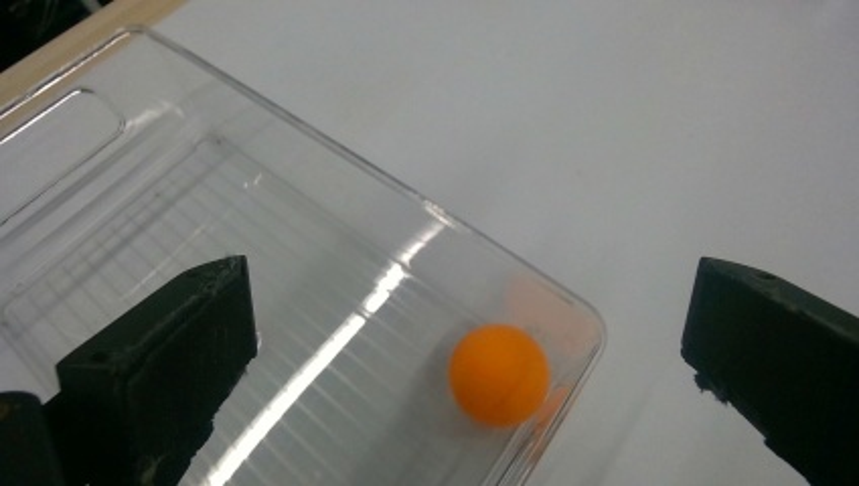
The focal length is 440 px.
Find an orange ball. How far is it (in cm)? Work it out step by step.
Location: (499, 363)
Edge pixels: (462, 339), (534, 410)
Span in the image = sqrt((534 - 462)**2 + (410 - 339)**2) = 101 px
Actual span ~ 4.1 cm
Depth = focal length * actual span / span in the image = 440 * 4.1 / 101 = 17.9 cm
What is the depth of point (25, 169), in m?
0.271
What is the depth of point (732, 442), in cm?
18.6
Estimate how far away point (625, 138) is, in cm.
26.2
